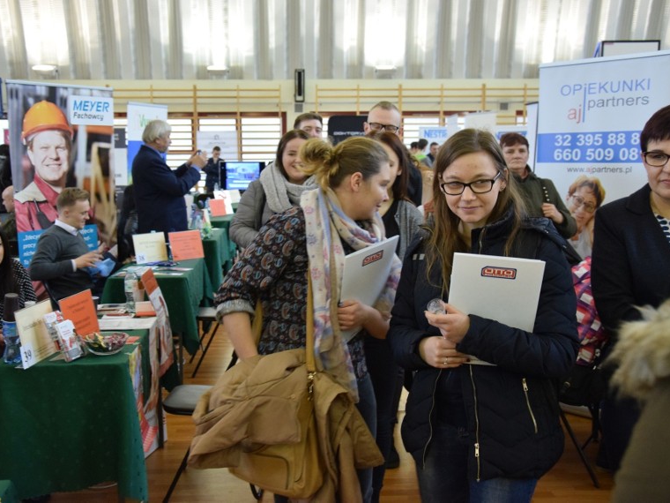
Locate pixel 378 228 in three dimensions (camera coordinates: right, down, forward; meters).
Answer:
(0.14, -0.07, 1.82)

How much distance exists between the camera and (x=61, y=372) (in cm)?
218

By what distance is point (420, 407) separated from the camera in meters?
1.39

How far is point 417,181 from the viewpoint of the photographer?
9.52 feet

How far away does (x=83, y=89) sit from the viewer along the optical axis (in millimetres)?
4905

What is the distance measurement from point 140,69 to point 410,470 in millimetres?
12789

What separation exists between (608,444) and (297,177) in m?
1.83

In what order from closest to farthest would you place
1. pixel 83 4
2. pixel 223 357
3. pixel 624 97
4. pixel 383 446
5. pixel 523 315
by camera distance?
pixel 523 315, pixel 383 446, pixel 624 97, pixel 223 357, pixel 83 4

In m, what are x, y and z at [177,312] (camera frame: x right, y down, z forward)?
(-1.02, 0.40, 3.76)

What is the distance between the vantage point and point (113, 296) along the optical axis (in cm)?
366

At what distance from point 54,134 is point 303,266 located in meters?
3.97

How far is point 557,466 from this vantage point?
119 inches

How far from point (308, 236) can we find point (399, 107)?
1252 cm

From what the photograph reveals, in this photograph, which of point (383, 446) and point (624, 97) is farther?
point (624, 97)

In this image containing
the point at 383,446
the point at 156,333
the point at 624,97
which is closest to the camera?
the point at 383,446

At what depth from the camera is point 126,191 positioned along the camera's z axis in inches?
231

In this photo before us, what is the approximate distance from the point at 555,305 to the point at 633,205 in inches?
24.6

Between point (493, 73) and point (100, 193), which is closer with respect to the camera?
point (100, 193)

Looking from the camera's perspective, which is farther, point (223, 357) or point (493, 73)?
point (493, 73)

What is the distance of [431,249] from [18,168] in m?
4.29

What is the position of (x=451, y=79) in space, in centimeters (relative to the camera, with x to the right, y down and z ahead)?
(276, -405, 1372)

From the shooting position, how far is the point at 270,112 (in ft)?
45.3

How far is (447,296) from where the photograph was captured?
55.4 inches
